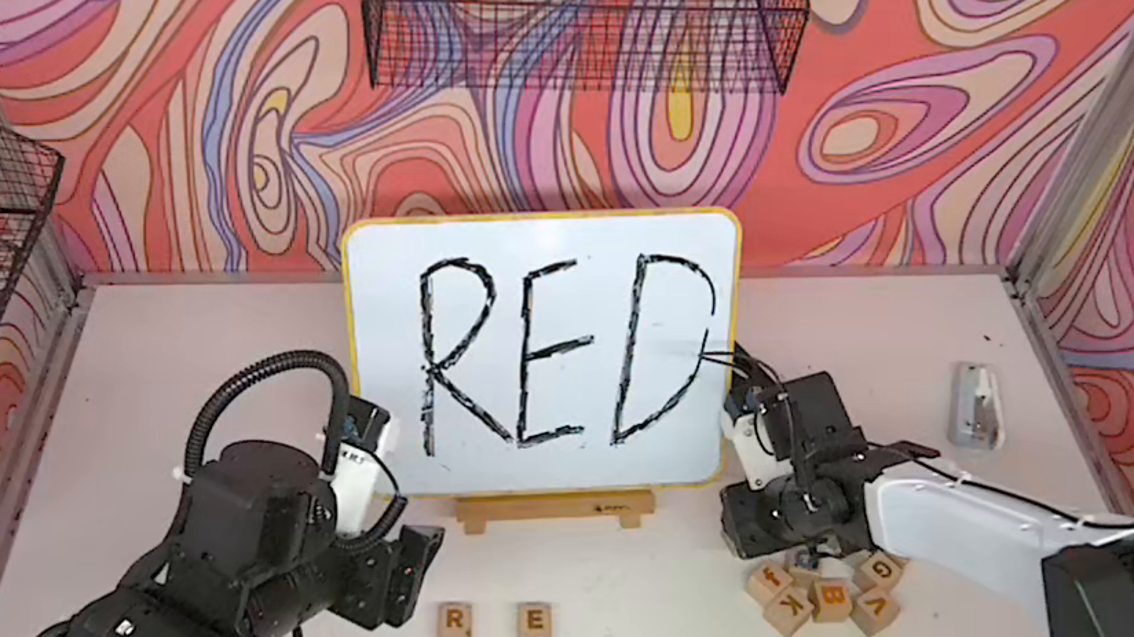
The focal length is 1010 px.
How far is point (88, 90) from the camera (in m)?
1.07
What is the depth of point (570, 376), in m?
0.92
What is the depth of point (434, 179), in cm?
115.9
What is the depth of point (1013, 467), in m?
1.06
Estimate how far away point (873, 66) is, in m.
1.06
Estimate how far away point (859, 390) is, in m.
1.11
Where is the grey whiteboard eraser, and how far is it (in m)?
(977, 394), 1.084 m
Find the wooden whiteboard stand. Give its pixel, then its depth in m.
(474, 512), 0.967 m
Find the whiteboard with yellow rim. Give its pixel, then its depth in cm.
(505, 351), 91.4 cm
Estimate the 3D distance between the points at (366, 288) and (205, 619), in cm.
39.5
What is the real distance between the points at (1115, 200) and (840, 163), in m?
0.29
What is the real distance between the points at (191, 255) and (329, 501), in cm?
62.7
